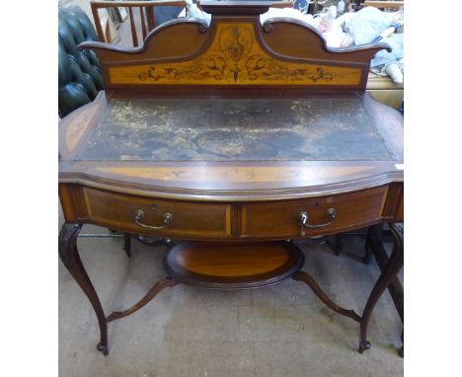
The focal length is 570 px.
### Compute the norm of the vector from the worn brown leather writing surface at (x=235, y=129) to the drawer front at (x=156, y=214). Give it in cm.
Roughly 34.4 cm.

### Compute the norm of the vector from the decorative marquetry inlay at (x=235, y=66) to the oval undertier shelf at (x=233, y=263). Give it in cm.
Roughly 68.8 cm.

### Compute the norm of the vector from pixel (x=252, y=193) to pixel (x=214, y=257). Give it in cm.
Roughly 66.8 cm.

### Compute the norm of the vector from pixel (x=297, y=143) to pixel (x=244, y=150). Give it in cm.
Roughly 15.2 cm.

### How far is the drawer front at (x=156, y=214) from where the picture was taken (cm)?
Roughly 150.6 cm.

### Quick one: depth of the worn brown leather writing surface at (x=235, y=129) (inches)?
Roughly 64.6 in.

